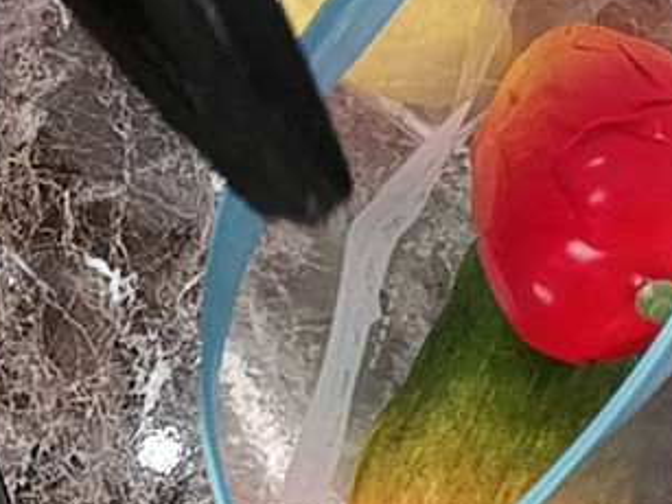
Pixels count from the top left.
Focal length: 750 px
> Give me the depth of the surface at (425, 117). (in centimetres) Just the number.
22.6
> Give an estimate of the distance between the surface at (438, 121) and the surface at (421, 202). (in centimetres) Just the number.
2.5
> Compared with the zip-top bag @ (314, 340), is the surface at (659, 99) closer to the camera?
Yes.
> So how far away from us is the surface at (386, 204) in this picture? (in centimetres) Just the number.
23.2
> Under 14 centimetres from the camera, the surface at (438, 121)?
No.
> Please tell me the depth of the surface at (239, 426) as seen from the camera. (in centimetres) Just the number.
23.1
